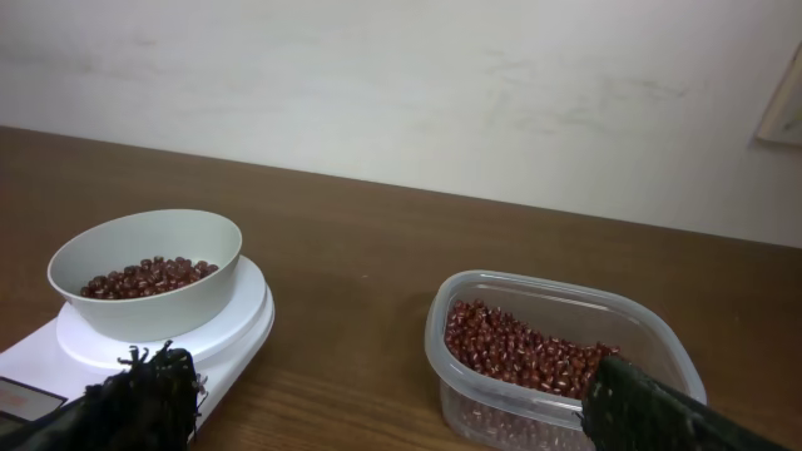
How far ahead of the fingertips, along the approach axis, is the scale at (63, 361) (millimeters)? 135 mm
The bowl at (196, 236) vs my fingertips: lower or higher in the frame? higher
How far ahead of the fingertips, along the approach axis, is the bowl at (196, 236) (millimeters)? 234 mm
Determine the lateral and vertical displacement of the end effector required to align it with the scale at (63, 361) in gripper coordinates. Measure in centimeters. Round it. left: 23 cm, down: 13 cm
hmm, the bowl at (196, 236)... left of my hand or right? left
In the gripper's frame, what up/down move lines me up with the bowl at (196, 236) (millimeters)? down: 79 mm
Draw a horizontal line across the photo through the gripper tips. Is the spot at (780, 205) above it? yes
